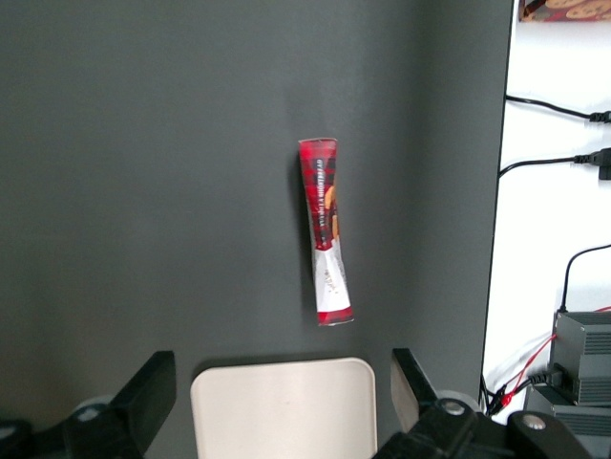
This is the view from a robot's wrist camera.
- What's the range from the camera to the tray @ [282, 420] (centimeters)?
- About 55.5 centimeters
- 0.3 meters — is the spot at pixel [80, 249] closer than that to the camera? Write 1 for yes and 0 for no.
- 0
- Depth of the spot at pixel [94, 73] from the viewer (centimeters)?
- About 47.7 centimeters
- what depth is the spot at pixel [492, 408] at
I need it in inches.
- About 22.3 inches
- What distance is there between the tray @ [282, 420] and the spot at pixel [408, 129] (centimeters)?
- About 46.0 centimeters
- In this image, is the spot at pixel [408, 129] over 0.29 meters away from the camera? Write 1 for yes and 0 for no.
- 1
